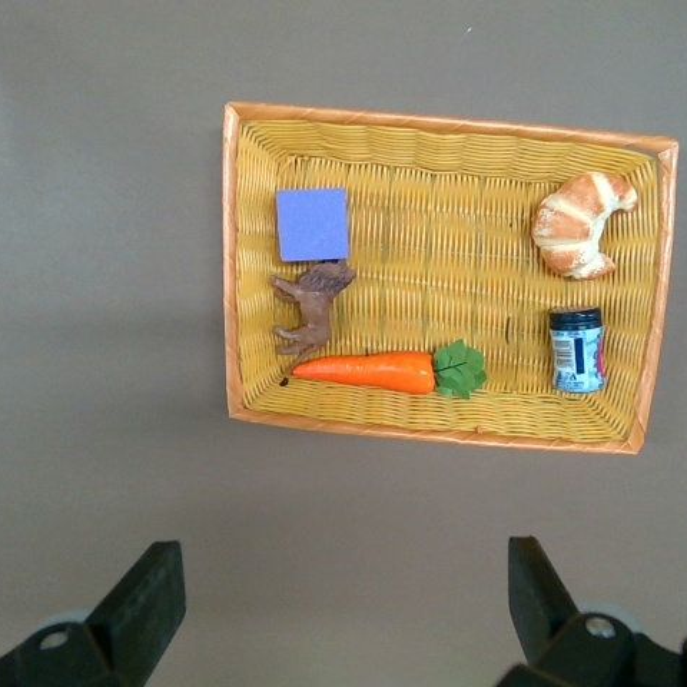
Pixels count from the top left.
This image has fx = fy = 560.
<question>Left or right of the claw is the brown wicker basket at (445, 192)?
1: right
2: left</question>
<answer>1: right</answer>
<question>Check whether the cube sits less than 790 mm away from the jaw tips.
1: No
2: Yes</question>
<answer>2: Yes</answer>
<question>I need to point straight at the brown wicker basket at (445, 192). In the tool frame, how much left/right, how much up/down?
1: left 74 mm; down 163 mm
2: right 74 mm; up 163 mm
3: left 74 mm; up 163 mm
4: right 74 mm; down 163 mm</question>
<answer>2: right 74 mm; up 163 mm</answer>
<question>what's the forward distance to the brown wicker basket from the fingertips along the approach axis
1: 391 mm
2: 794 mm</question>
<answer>1: 391 mm</answer>
